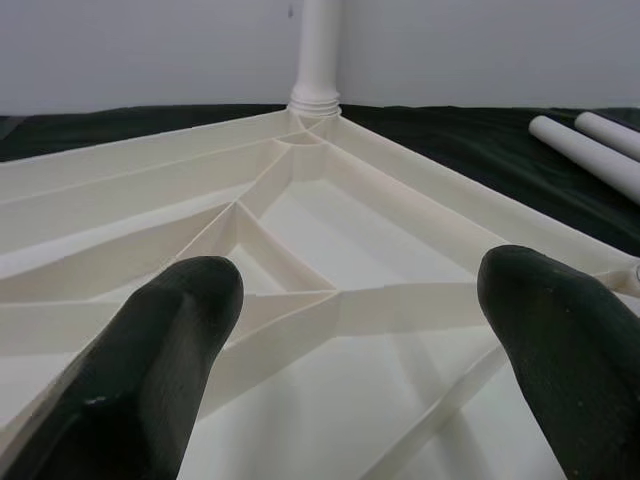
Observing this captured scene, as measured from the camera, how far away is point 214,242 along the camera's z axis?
237 mm

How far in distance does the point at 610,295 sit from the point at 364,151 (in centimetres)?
31.0

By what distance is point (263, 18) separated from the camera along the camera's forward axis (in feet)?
1.448

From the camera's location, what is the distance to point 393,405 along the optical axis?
17.1cm

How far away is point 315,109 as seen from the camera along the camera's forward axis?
402 mm

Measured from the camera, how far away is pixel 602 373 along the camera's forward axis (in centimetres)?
6.2

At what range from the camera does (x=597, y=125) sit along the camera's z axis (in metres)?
0.459

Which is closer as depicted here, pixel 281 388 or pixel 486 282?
pixel 486 282

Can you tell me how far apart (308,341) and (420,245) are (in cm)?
12.3

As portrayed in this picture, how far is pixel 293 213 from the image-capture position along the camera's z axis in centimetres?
30.0

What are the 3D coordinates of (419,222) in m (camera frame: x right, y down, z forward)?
(0.068, -0.011, 0.287)

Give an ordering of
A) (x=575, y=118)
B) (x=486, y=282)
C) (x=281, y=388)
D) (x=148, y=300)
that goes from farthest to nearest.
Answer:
(x=575, y=118)
(x=281, y=388)
(x=486, y=282)
(x=148, y=300)

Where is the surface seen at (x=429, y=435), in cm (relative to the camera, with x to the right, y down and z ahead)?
(4.3, 7.9, 16.3)

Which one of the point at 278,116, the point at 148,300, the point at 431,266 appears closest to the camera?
the point at 148,300

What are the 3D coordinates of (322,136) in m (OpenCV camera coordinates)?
(-0.001, -0.097, 0.387)

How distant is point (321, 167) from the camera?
1.154ft

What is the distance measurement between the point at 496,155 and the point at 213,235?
1.056 ft

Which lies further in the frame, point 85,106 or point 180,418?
point 85,106

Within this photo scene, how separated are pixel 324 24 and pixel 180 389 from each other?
38.5 centimetres

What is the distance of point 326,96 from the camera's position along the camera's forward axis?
0.405 metres

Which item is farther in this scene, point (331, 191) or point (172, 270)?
point (331, 191)

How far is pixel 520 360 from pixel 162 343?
7.0 centimetres
